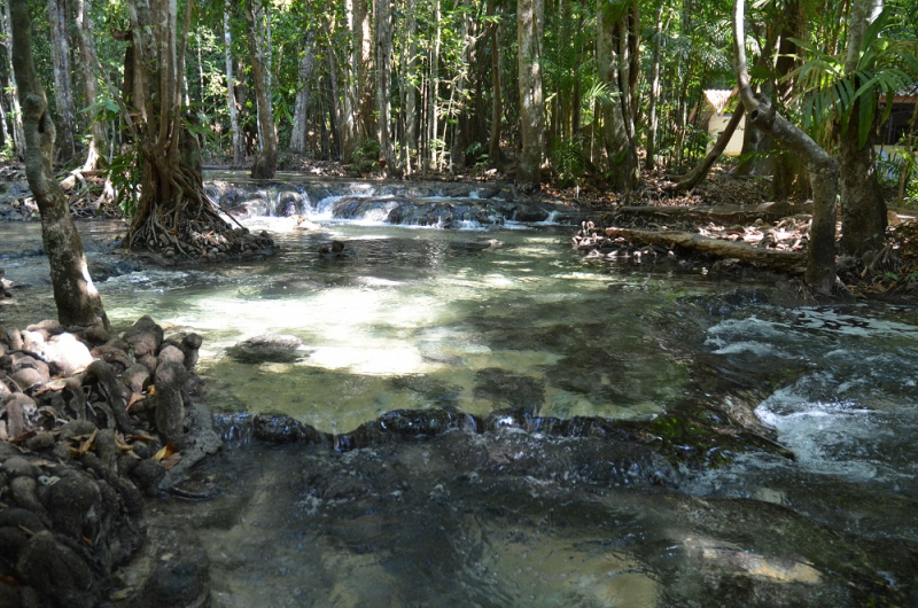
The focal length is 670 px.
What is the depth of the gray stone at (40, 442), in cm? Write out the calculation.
Edges: (26, 445), (55, 437)
Physical size ≈ 13.5 cm
Size in pixels = √((55 − 26)² + (445 − 437)²) = 30 px
Distance from the camera = focal length × physical size / size in pixels = 670 × 13.5 / 30 = 301.5 cm
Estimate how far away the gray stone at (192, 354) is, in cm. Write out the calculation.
Edges: (198, 334), (187, 370)
Physical size ≈ 25.4 cm
Size in pixels = √((198 − 187)² + (370 − 334)²) = 38 px
Distance from the camera = focal length × physical size / size in pixels = 670 × 25.4 / 38 = 447.8 cm
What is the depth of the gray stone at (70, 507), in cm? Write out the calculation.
Edges: (73, 475), (73, 537)
Physical size ≈ 24.0 cm
Size in pixels = 537 − 475 = 62 px
Distance from the camera = focal length × physical size / size in pixels = 670 × 24.0 / 62 = 259.4 cm
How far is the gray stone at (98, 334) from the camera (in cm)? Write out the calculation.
Edges: (83, 335), (111, 335)
Physical size ≈ 17.8 cm
Size in pixels = 111 − 83 = 28 px
Distance from the camera = focal length × physical size / size in pixels = 670 × 17.8 / 28 = 425.9 cm
